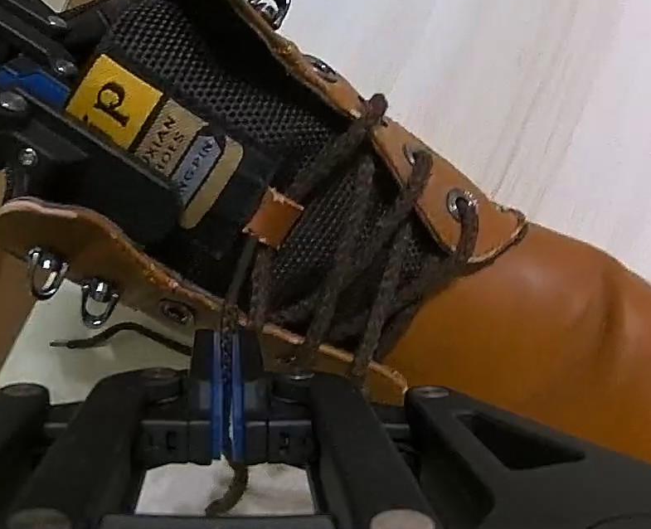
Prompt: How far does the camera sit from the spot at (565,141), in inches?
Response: 10.8 inches

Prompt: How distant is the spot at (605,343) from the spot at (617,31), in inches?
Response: 6.9 inches

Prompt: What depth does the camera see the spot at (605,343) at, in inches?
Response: 6.8 inches

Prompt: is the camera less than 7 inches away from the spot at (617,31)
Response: No

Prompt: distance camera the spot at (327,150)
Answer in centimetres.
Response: 15.6 centimetres

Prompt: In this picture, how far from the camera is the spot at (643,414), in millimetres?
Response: 163 millimetres

